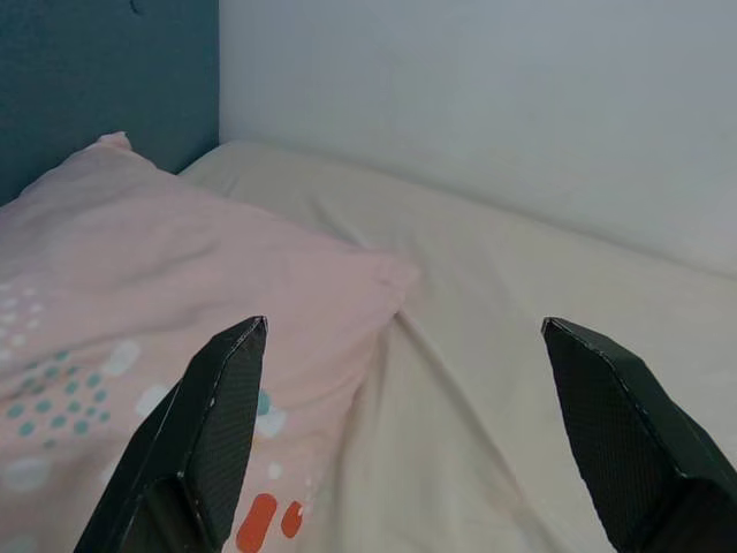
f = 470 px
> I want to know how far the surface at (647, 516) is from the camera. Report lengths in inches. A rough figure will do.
~3 in
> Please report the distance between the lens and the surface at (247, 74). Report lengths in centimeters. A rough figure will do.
~83 cm
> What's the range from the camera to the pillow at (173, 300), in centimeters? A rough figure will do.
~38 cm
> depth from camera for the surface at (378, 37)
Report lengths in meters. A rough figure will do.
~0.76 m
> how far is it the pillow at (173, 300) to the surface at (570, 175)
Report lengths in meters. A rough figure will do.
~0.71 m
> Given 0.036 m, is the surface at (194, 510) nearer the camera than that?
No
